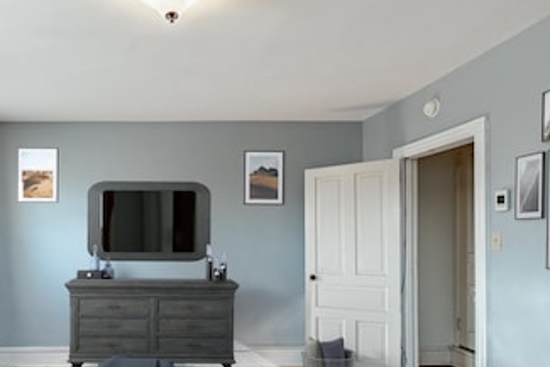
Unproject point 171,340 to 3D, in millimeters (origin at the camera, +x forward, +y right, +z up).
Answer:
(4580, -934, -1429)

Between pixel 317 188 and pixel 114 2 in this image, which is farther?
pixel 317 188

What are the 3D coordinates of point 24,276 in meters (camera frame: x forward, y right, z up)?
(5.01, -2.57, -0.94)

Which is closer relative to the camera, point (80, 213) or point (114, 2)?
point (114, 2)

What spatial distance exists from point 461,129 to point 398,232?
3.62 ft

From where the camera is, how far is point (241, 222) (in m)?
5.52

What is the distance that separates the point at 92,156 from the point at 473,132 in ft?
11.3

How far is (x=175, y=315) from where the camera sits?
4.62 meters

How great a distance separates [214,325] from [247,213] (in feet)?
4.35

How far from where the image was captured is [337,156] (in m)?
5.80

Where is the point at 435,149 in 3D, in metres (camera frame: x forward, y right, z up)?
(4.56, 1.24, 0.24)

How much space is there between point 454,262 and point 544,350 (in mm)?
2499

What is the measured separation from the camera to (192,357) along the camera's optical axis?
459 cm

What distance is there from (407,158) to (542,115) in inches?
64.4

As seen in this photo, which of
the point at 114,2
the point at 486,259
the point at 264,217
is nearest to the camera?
the point at 114,2

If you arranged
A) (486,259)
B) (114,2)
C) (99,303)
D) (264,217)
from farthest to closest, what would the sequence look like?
1. (264,217)
2. (99,303)
3. (486,259)
4. (114,2)

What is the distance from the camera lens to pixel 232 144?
5595 mm

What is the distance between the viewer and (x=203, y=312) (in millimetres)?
4680

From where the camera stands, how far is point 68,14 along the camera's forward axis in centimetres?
290

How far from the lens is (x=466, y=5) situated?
3.20 meters

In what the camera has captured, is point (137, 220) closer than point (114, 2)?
No

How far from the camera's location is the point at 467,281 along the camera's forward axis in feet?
18.3

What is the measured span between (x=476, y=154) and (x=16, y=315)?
438 cm
